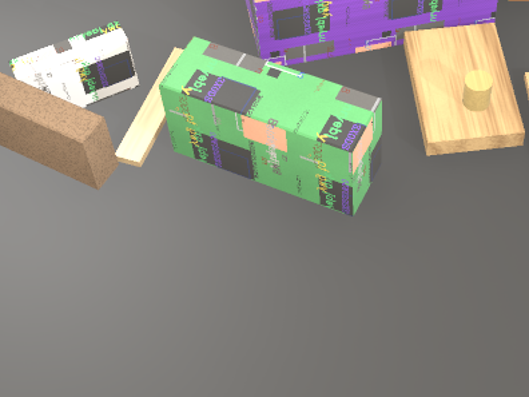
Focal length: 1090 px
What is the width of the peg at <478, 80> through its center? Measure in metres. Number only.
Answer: 0.012
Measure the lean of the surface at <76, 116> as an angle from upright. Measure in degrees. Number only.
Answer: 90
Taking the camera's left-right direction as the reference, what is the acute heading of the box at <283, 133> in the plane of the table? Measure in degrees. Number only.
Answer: 27
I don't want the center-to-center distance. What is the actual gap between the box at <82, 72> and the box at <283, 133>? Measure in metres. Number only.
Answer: 0.034
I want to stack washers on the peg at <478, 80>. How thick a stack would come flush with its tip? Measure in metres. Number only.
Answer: 0.014
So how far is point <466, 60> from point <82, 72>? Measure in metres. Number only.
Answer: 0.178
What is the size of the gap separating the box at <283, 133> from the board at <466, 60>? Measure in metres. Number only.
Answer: 0.021
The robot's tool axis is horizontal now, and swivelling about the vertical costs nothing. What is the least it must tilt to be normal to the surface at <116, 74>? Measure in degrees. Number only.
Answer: 0
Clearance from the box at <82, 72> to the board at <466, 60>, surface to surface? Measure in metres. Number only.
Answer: 0.128
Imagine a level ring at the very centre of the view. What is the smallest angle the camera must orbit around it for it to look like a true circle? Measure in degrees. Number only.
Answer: 35
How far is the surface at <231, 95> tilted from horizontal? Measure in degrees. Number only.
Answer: 0
